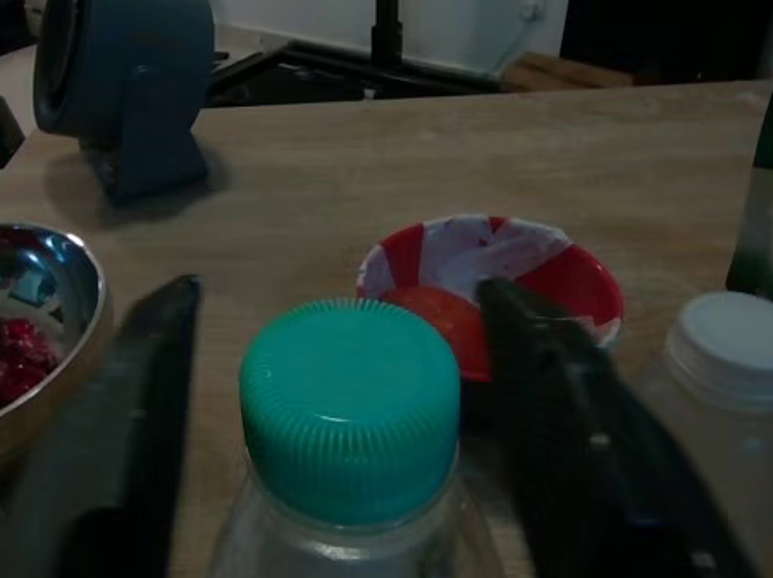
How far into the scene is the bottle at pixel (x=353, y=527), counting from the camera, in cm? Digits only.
9
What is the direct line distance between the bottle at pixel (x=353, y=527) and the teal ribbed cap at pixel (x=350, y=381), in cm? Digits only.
2
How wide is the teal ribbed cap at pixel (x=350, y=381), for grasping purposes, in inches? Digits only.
1
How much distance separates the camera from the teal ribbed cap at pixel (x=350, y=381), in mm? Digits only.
90
